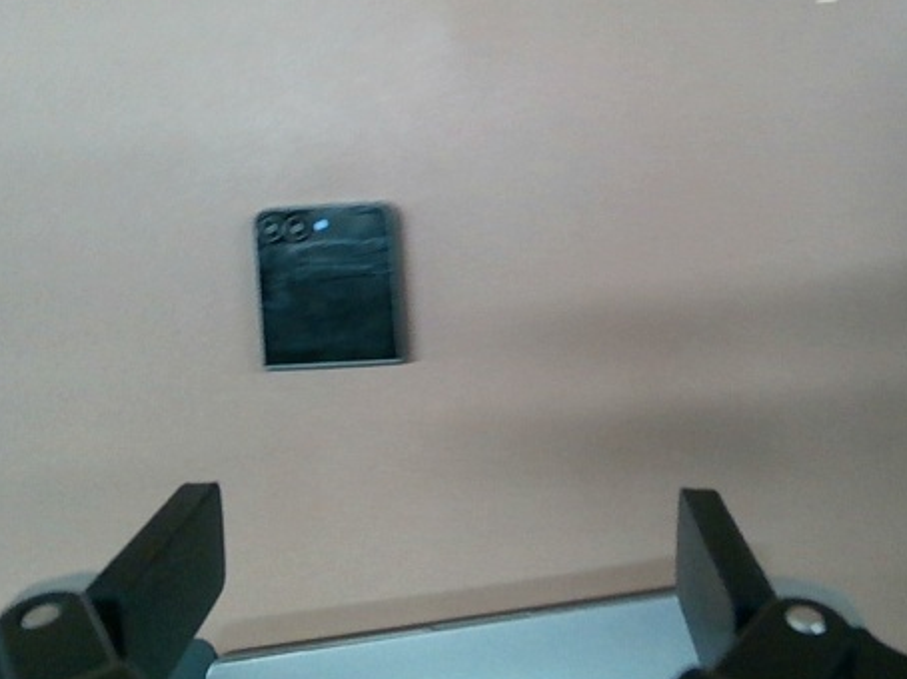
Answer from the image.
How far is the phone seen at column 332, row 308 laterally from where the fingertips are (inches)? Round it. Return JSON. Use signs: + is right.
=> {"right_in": -3}
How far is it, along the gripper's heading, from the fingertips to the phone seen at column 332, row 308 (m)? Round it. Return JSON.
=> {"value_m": 0.24}
